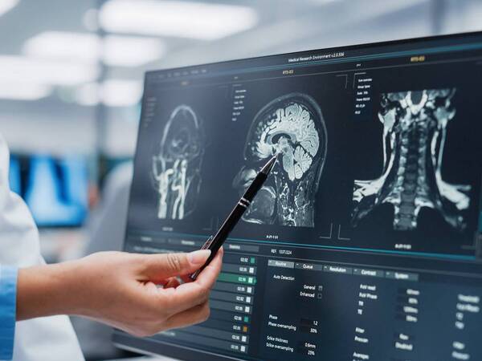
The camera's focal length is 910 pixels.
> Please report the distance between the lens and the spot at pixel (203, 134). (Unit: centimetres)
Roughly 83.5 centimetres from the viewpoint.
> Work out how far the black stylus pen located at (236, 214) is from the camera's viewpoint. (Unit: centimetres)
Maybe 74.4 centimetres.
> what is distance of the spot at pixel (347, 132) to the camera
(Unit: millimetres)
I'd say 738 millimetres.
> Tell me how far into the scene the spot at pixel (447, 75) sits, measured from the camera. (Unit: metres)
0.695 metres or so.
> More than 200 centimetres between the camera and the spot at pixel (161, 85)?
No
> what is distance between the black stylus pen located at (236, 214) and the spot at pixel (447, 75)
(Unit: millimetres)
201 millimetres or so.
